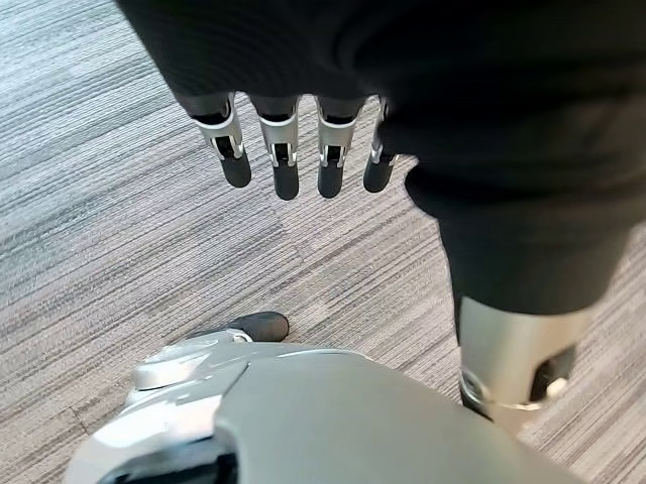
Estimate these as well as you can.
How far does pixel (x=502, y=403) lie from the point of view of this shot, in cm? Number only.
8.8

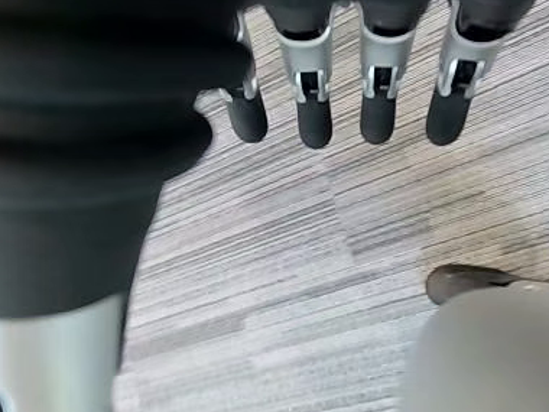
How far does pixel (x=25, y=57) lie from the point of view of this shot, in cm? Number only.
5.1

